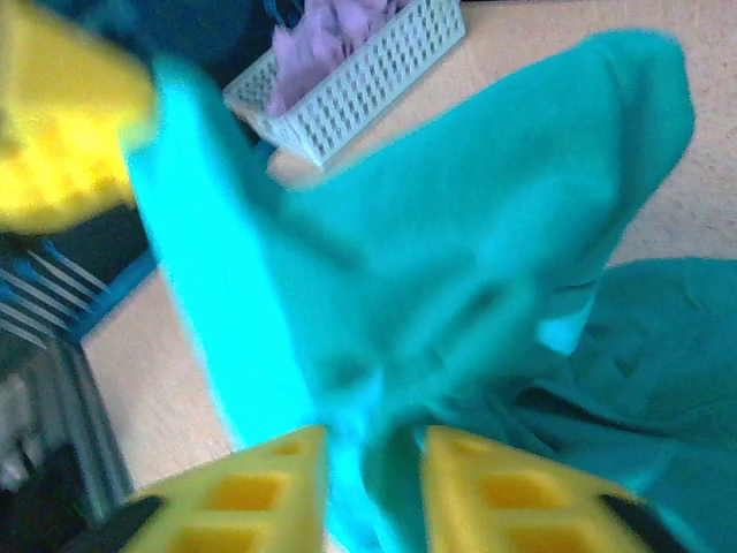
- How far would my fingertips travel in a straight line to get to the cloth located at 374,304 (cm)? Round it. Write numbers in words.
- Three centimetres.
